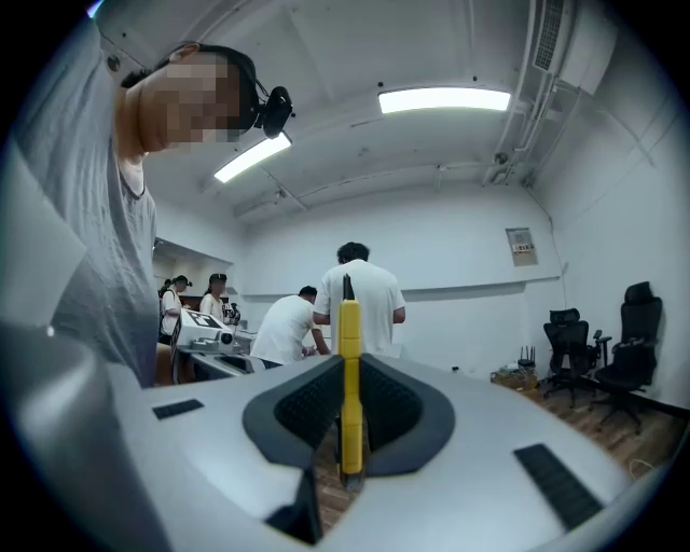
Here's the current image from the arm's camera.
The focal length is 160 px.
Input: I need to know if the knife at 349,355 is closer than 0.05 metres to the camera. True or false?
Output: False.
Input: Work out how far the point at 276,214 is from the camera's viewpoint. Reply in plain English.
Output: In camera coordinates, the point at 276,214 has a depth of 3.02 metres.
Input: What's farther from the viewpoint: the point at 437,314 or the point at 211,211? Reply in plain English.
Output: Of the point at 437,314 and the point at 211,211, the more remote from the camera is the point at 211,211.
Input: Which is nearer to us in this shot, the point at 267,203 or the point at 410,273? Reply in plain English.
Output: Between the point at 267,203 and the point at 410,273, the one more in the foreground is the point at 410,273.
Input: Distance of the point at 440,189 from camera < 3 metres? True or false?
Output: True.
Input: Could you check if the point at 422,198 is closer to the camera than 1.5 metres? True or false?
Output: False.
